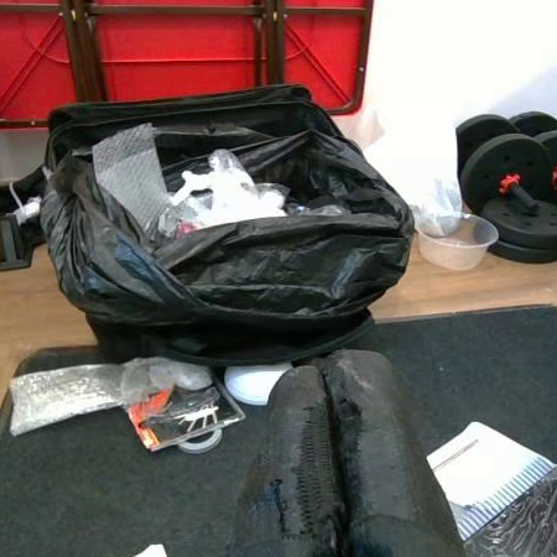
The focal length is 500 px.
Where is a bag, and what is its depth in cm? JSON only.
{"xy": [256, 291], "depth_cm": 66.6}
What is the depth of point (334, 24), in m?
1.118
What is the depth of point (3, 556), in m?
0.515
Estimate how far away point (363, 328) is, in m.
0.739
